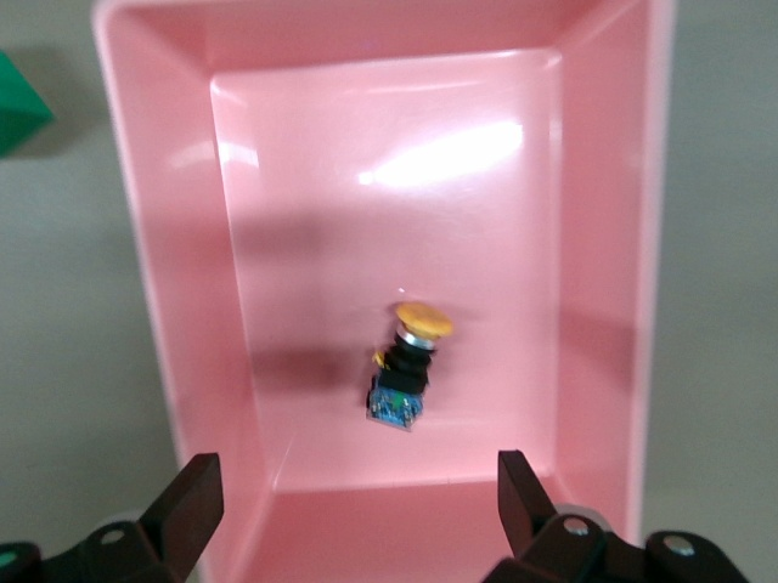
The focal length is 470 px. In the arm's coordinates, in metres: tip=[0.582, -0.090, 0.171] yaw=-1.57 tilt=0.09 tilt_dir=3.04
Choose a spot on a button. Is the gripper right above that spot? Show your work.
Button: at (406, 364)
Spot straight below the gripper: (376, 328)
Offset right in the image ≈ 0.020 m
Offset up in the image ≈ -0.018 m
Image right, in the arm's axes = (cos(yaw), sin(yaw)) = (cos(-1.57), sin(-1.57)) = (0.001, -1.000)
Image up, in the arm's axes = (-sin(yaw), cos(yaw)) = (1.000, 0.001)
Move = offset right · image right + offset up · image up = 0.020 · (0.001, -1.000) + (-0.018) · (1.000, 0.001) = (-0.018, -0.020) m
New position = tip + move = (0.582, -0.090) + (-0.018, -0.020) = (0.564, -0.110) m
Distance to move = √((-0.018)² + (-0.020)²) = 0.027 m
Lined up (within 0.02 m)? 0.027 ≥ 0.02, so no
